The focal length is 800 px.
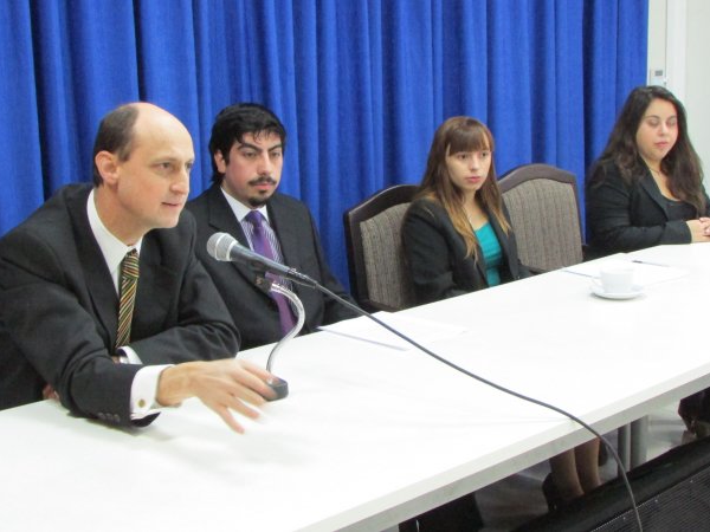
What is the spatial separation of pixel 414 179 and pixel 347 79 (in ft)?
1.53

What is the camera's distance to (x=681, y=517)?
1549 millimetres

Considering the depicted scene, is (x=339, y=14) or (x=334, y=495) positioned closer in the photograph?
(x=334, y=495)

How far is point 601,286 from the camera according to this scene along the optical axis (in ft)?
6.42

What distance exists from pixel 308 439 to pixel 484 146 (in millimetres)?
1580

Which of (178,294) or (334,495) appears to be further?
(178,294)

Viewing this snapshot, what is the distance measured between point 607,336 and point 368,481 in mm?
788

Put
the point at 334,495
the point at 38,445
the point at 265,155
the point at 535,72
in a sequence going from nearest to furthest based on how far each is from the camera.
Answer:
the point at 334,495
the point at 38,445
the point at 265,155
the point at 535,72

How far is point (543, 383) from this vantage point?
1354mm

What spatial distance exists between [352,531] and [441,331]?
0.77 meters

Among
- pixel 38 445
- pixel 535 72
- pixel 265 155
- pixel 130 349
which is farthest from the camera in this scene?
pixel 535 72

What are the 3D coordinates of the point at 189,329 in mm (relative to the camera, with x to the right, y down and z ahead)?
(-319, 122, 1553)

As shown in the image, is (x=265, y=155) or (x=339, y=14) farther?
(x=339, y=14)

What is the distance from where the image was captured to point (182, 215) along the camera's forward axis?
5.57 ft

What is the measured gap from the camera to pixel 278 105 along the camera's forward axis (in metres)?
2.60

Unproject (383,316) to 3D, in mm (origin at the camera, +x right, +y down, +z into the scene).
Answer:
(65, 114, 1811)

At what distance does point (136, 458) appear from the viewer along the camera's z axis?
1.10 meters

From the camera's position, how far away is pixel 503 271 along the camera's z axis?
264cm

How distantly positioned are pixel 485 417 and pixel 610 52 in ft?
9.48

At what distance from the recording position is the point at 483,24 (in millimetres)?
3164

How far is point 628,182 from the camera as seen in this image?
2.88 m

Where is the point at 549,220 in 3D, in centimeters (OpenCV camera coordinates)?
(74, -17, 303)

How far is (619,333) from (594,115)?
224cm
